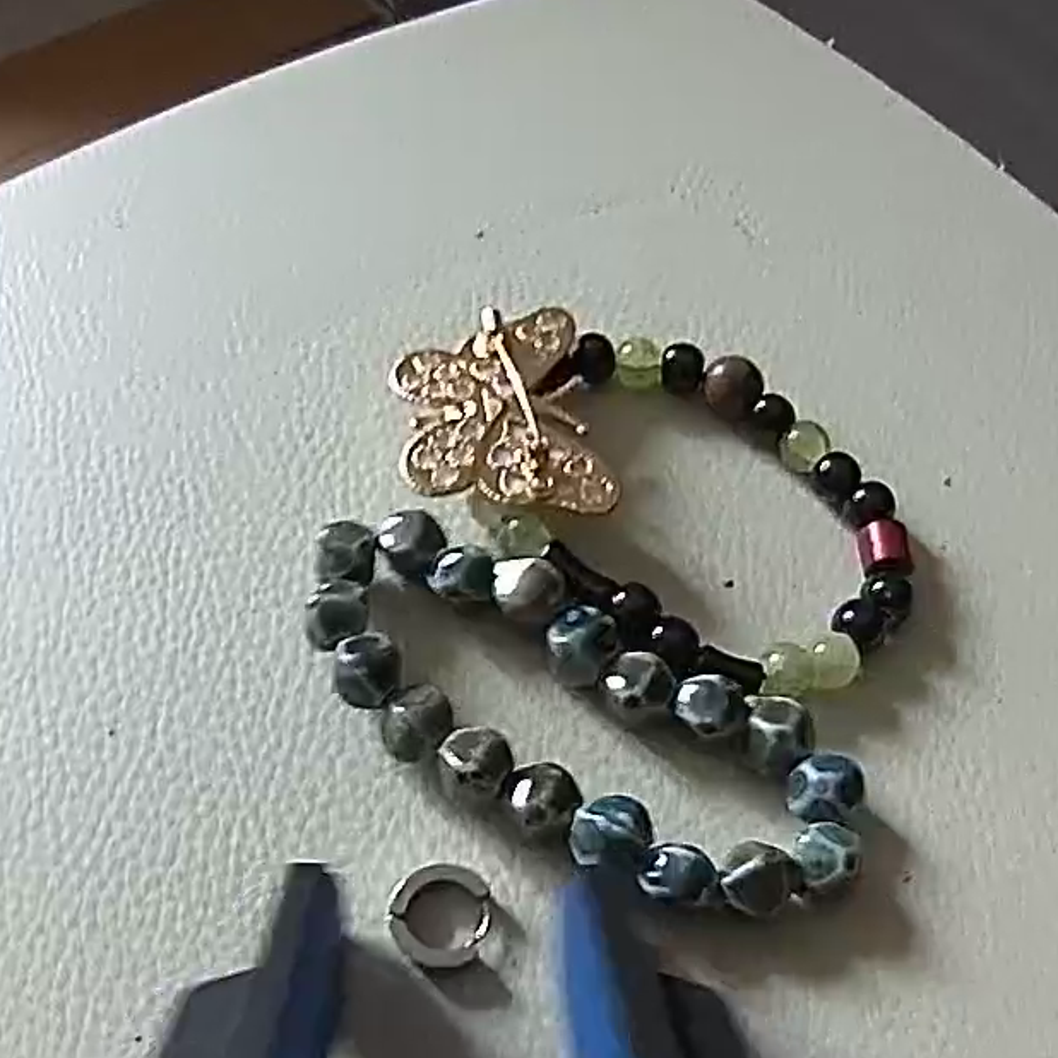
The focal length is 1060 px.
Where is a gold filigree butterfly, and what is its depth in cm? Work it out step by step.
Pixel: (499, 442)
Edges: (409, 445), (564, 404)
Size in pixels = sqrt((564 - 409)**2 + (445 - 404)**2) = 160 px
Real size ~ 2.4 cm
Distance = focal length * real size / size in pixels = 1060 * 2.4 / 160 = 15.9 cm
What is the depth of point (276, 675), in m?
0.14
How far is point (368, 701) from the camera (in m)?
0.14
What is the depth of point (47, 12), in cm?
105.4
